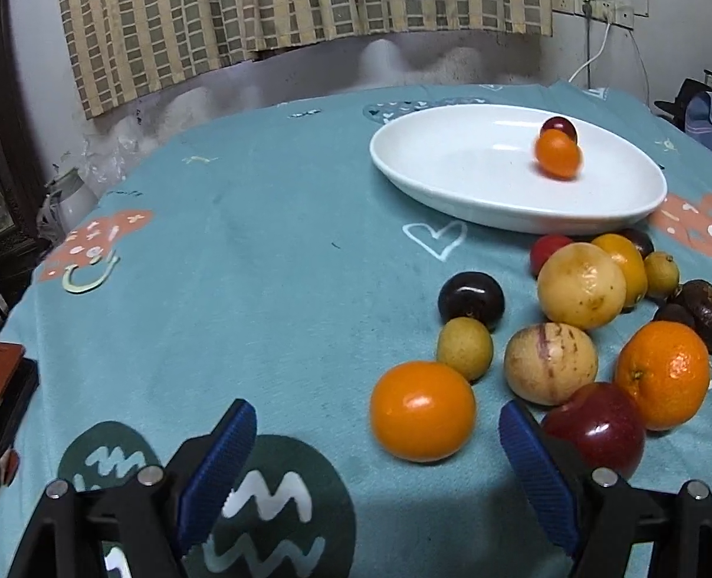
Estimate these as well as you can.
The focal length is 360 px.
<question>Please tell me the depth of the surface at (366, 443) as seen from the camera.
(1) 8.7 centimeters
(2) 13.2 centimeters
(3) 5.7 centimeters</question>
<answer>2</answer>
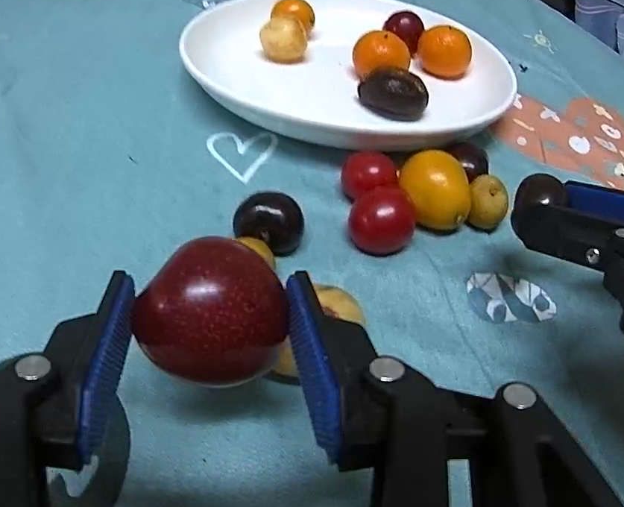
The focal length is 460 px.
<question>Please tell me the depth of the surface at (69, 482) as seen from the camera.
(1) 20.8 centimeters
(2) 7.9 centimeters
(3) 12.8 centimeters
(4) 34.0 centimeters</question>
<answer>3</answer>
